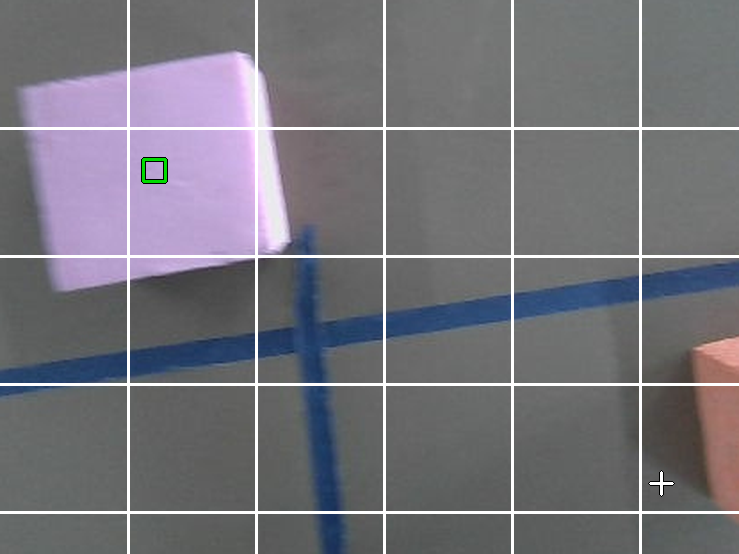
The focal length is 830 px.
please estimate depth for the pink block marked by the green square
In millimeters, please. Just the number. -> 237
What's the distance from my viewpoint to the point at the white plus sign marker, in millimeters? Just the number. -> 317
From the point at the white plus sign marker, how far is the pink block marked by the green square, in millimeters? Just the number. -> 220
